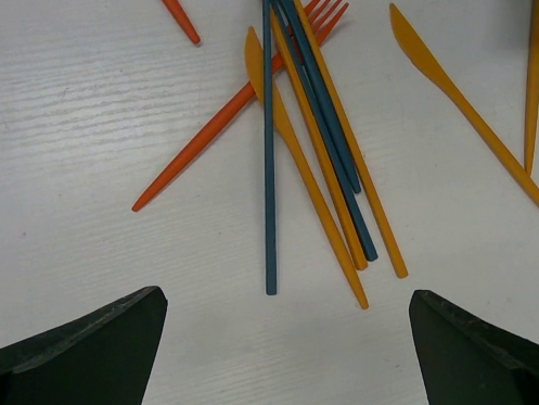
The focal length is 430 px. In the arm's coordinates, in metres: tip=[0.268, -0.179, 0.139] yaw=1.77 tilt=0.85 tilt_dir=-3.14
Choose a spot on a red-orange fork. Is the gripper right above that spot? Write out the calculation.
Red-orange fork: pixel (230, 108)
Where the gripper would land: (253, 264)
Gap right in the image ≈ -0.015 m
Gap up in the image ≈ 0.095 m
Image right, in the arm's axes = (cos(yaw), sin(yaw)) = (cos(1.77), sin(1.77)) = (-0.198, 0.980)
Image up, in the arm's axes = (-sin(yaw), cos(yaw)) = (-0.980, -0.198)
Move = gap right * image right + gap up * image up = -0.015 * (-0.198, 0.980) + 0.095 * (-0.980, -0.198) = (-0.090, -0.034) m
New position = tip + move = (0.268, -0.179) + (-0.090, -0.034) = (0.178, -0.213) m
Distance to move = sqrt((-0.090)^2 + (-0.034)^2) = 0.096 m
Lined up (within 0.02 m)? 0.096 >= 0.02, so no
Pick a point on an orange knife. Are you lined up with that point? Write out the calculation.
Orange knife: pixel (470, 108)
Where the gripper would land: (253, 264)
Gap right in the image ≈ 0.144 m
Gap up in the image ≈ 0.103 m
Image right, in the arm's axes = (cos(yaw), sin(yaw)) = (cos(1.77), sin(1.77)) = (-0.198, 0.980)
Image up, in the arm's axes = (-sin(yaw), cos(yaw)) = (-0.980, -0.198)
Move = gap right * image right + gap up * image up = 0.144 * (-0.198, 0.980) + 0.103 * (-0.980, -0.198) = (-0.129, 0.121) m
New position = tip + move = (0.268, -0.179) + (-0.129, 0.121) = (0.139, -0.058) m
Distance to move = sqrt((-0.129)^2 + 0.121^2) = 0.177 m
Lined up (within 0.02 m)? 0.177 >= 0.02, so no
